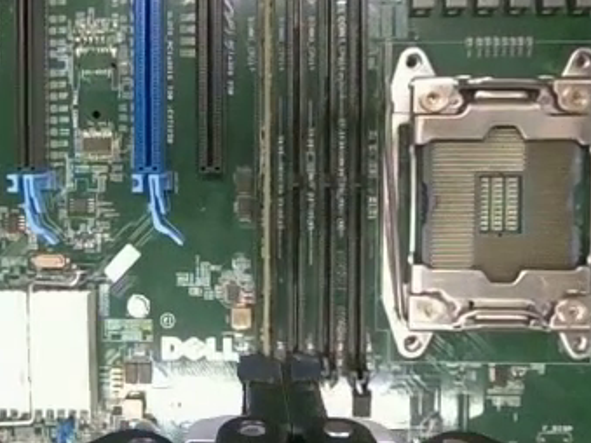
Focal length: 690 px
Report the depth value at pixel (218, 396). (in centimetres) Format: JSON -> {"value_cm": 24}
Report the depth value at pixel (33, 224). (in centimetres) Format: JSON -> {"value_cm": 21}
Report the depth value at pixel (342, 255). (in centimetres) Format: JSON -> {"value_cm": 23}
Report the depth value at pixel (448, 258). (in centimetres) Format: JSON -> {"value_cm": 23}
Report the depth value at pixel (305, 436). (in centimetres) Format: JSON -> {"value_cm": 11}
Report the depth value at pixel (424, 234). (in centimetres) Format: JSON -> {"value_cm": 23}
